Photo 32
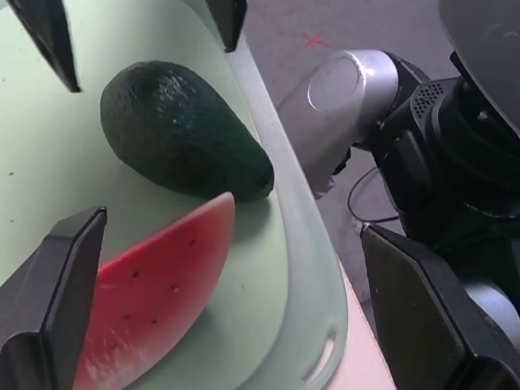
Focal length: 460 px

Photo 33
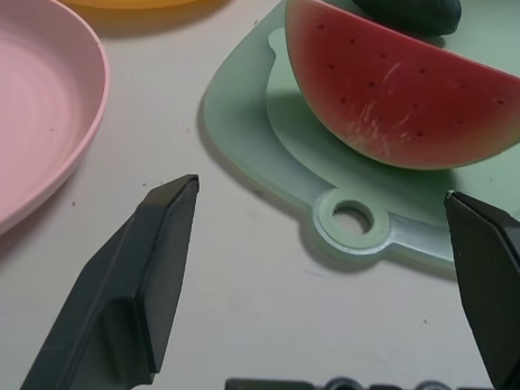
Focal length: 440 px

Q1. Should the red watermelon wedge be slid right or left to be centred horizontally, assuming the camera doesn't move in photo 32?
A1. right

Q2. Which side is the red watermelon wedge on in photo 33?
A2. right

